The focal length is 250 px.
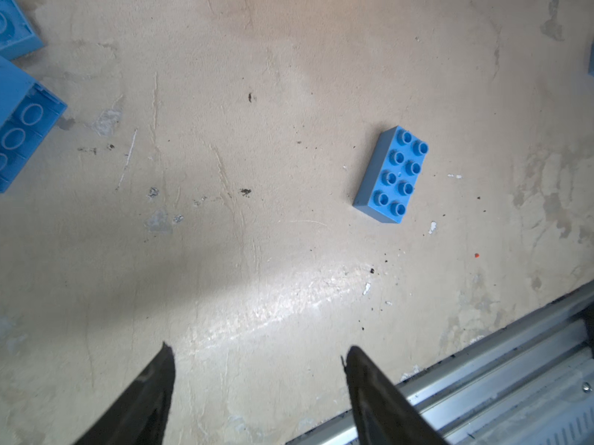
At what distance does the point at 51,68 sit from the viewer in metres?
0.132

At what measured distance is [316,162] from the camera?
195mm

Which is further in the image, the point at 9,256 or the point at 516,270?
the point at 516,270

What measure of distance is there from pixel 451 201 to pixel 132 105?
26.6 centimetres

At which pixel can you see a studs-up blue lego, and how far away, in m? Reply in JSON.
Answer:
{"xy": [391, 175], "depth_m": 0.196}

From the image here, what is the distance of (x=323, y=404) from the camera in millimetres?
203

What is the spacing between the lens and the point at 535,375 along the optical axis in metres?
0.281

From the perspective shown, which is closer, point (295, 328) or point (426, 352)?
point (295, 328)

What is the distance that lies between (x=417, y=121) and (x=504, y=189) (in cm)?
11.2

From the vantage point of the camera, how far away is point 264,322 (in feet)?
0.607

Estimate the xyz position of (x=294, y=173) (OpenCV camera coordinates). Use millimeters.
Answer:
(-4, -35, 189)

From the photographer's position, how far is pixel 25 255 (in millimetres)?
131

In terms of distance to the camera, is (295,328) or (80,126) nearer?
(80,126)

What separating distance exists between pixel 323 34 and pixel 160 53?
0.399 ft

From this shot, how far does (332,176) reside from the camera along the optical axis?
0.658 ft

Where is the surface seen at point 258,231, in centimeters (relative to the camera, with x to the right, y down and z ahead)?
(-3.0, 0.6, 18.1)

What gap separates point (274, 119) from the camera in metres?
0.183

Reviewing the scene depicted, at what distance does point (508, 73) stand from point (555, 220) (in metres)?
0.144
